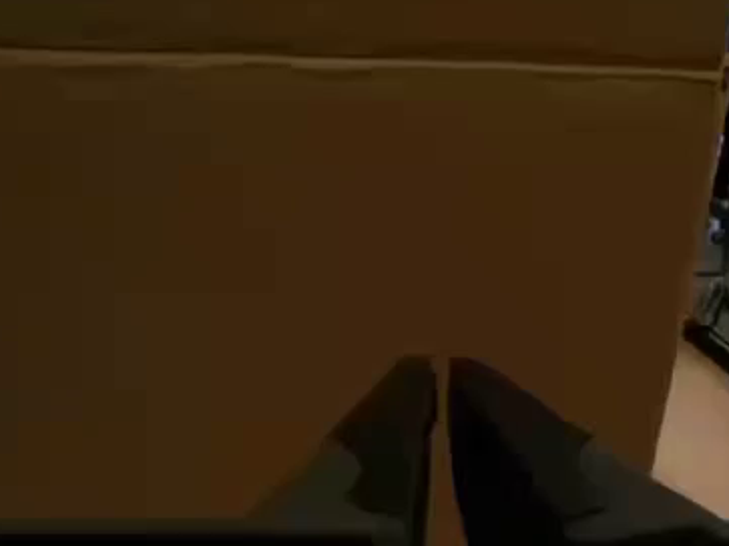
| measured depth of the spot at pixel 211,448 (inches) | 8.3 |
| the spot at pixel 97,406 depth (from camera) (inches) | 8.1 |
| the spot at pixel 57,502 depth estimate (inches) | 8.6 |
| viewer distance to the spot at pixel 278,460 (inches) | 8.2 |
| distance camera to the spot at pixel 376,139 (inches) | 6.5 |
